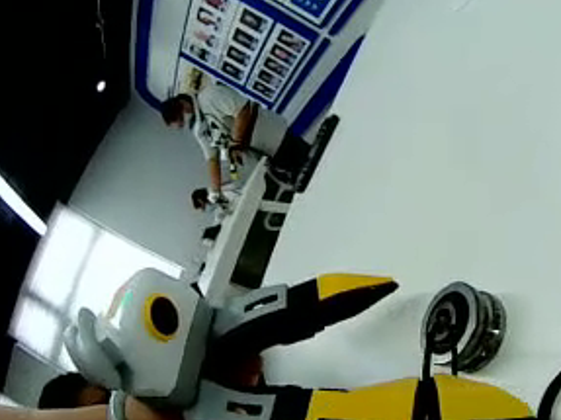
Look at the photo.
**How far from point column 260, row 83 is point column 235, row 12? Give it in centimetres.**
81 centimetres

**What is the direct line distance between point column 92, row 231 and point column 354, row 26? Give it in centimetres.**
369 centimetres

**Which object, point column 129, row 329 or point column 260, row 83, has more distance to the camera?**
Point column 260, row 83

